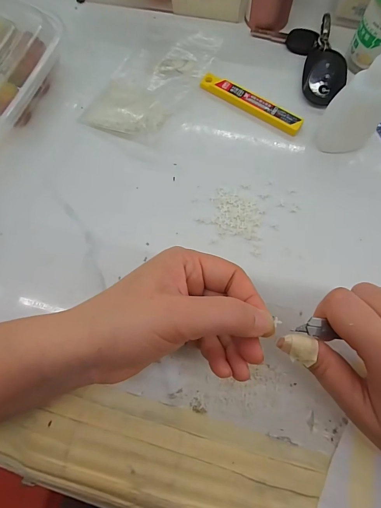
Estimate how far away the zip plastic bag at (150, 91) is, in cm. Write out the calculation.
Edges: (198, 32), (113, 134)
Actual size ≈ 12.4 cm
Apparent size = √((198 − 113)² + (134 − 32)²) = 133 px
Focal length ≈ 310 px
Depth = focal length × actual size ÷ apparent size = 310 × 12.4 ÷ 133 = 28.9 cm
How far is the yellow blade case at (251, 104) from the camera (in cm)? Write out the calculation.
Edges: (203, 77), (300, 129)
Actual size ≈ 10.1 cm
Apparent size = √((300 − 203)² + (129 − 77)²) = 110 px
Depth = focal length × actual size ÷ apparent size = 310 × 10.1 ÷ 110 = 28.5 cm
